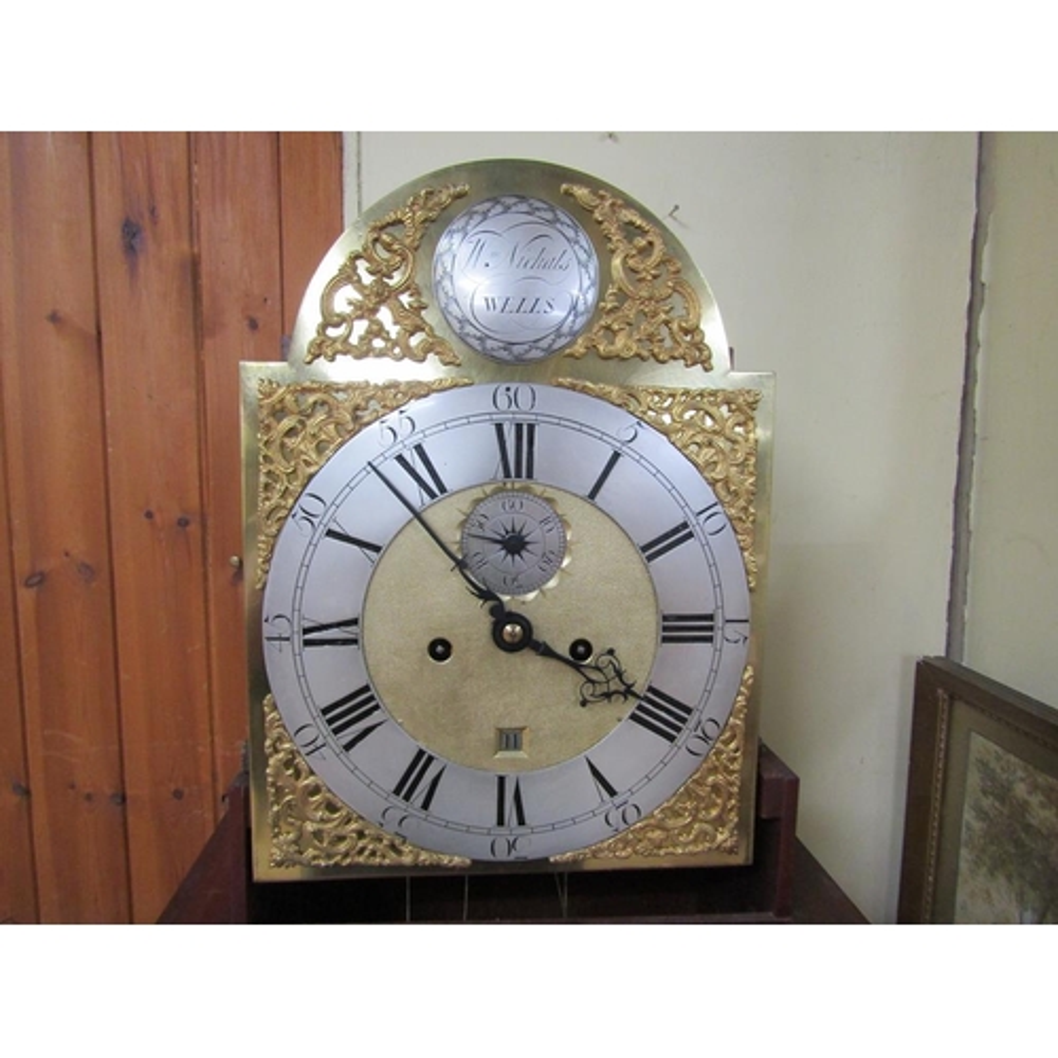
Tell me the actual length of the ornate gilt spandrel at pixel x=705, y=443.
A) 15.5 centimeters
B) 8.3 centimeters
A
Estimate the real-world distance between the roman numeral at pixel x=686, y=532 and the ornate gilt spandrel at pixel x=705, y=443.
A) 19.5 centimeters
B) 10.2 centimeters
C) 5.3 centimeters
C
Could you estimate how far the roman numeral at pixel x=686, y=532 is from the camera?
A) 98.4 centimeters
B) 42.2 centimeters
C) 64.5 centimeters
B
